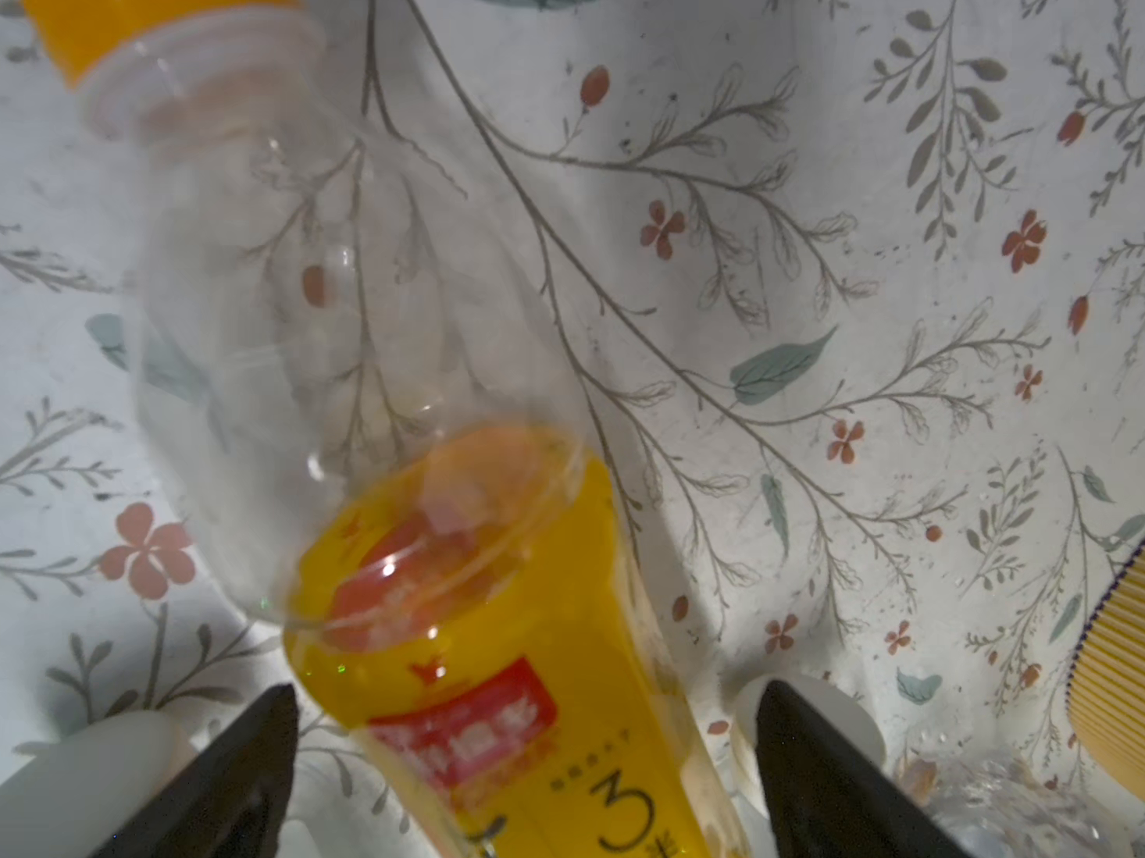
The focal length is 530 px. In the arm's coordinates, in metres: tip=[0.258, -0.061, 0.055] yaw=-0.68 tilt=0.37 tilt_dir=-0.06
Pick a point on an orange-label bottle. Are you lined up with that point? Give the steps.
Orange-label bottle: at (505, 779)
Spot straight below the gripper: (520, 719)
Offset right in the image ≈ -0.007 m
Offset up in the image ≈ 0.006 m (as if seen from straight overhead; perspective puts the point's pixel below the landing spot)
Image right, in the arm's axes = (cos(yaw), sin(yaw)) = (cos(-0.68), sin(-0.68)) = (0.778, -0.629)
Image up, in the arm's axes = (-sin(yaw), cos(yaw)) = (0.629, 0.778)
Move = offset right · image right + offset up · image up = -0.007 · (0.778, -0.629) + 0.006 · (0.629, 0.778) = (-0.002, 0.009) m
Target = tip + move = (0.258, -0.061) + (-0.002, 0.009) = (0.256, -0.052) m
Length of the move = √((-0.002)² + 0.009²) = 0.009 m
Lined up (within 0.02 m)? 0.009 < 0.02, so yes
